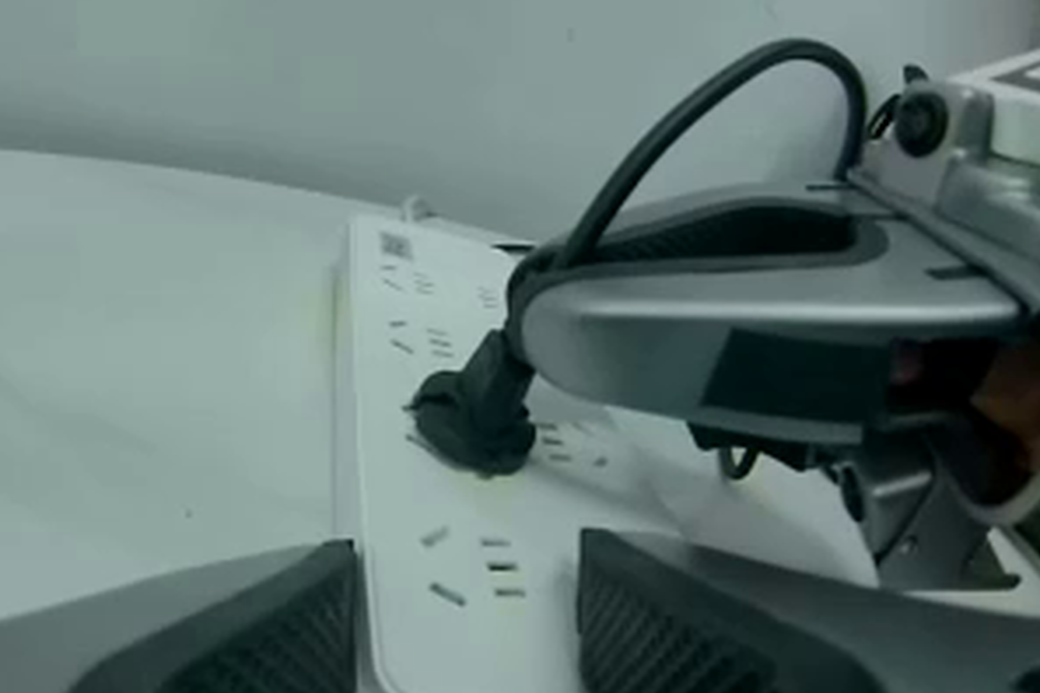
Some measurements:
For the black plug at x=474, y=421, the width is 2.8 cm.
